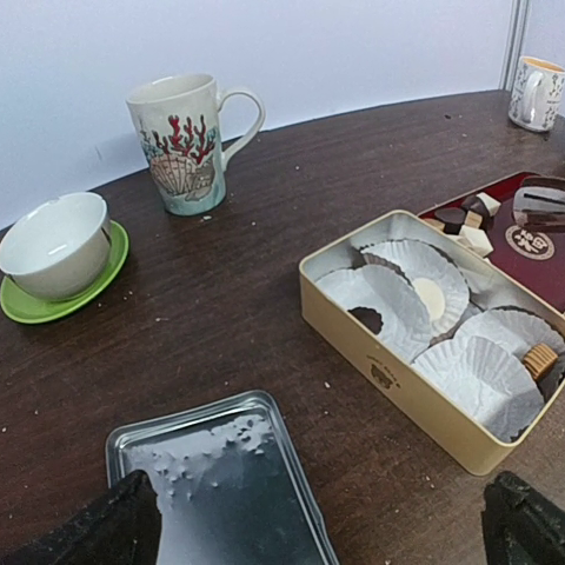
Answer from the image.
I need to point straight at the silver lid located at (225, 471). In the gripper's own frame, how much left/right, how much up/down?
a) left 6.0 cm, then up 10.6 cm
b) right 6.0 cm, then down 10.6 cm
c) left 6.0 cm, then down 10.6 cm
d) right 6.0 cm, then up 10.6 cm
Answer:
c
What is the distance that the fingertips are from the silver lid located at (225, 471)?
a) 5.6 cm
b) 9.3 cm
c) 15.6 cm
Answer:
c
